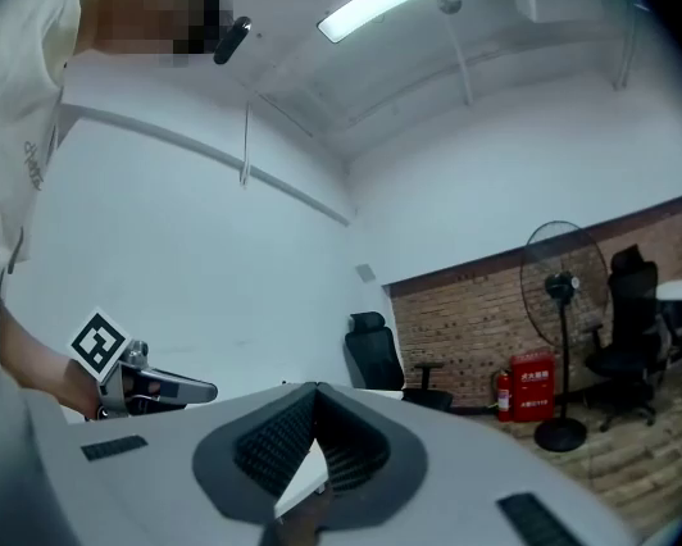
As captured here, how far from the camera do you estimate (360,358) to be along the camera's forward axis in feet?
4.523

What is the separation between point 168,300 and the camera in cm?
58.9

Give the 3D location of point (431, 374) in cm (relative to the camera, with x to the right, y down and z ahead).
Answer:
(91.9, 98.0, 170.6)

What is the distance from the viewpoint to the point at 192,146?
0.825 metres

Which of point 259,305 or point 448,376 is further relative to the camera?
point 448,376

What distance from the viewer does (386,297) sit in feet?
6.673

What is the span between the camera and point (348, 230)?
6.940 feet

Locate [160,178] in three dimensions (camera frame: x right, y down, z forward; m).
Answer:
(-0.836, -0.483, 0.659)

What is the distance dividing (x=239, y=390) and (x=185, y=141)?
1.349 m

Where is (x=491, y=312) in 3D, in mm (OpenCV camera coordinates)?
(1361, 316, 1526)

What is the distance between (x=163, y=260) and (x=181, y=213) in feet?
0.849

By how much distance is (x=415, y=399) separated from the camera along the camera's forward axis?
1232mm

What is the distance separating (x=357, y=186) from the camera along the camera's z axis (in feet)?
7.634

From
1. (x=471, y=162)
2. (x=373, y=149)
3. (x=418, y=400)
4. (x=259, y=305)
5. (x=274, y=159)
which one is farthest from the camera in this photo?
(x=373, y=149)

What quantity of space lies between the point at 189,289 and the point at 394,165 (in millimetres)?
2279

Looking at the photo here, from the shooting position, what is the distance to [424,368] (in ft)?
4.553

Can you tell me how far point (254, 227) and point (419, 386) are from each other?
2053 mm

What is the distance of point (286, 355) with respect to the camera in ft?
3.240

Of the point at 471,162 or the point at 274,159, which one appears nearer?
the point at 274,159

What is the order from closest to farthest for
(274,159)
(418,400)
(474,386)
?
(418,400) → (274,159) → (474,386)

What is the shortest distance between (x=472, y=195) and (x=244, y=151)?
189.9 cm

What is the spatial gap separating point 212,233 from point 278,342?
67.2 centimetres

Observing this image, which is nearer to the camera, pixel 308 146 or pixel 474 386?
pixel 474 386
